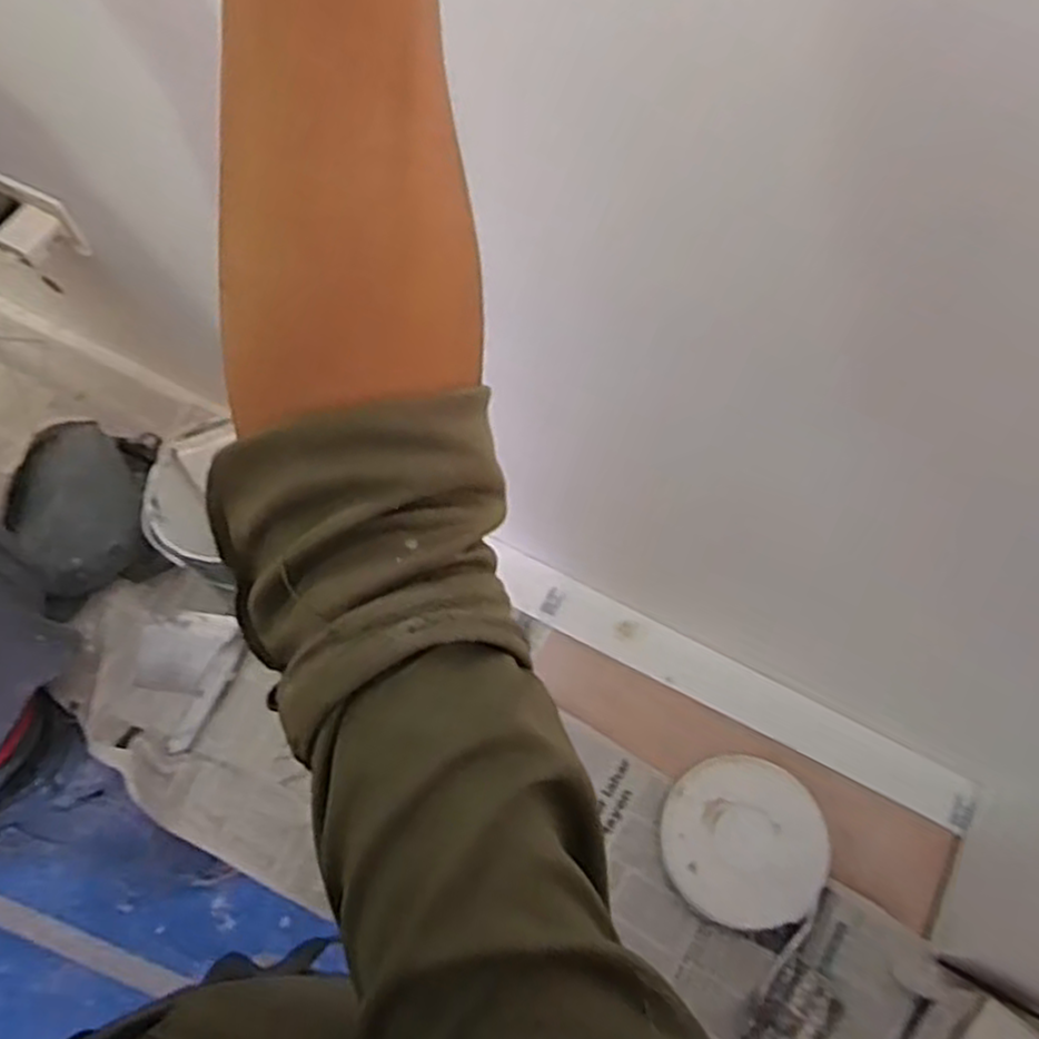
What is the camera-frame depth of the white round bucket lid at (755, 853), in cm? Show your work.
Edge pixels: (745, 755), (745, 932)
Real size across the line of sight ≈ 19.3 cm
Apparent size = 932 - 755 = 177 px
Focal length ≈ 860 px
Distance = focal length × real size / apparent size = 860 × 19.3 / 177 = 93.8 cm
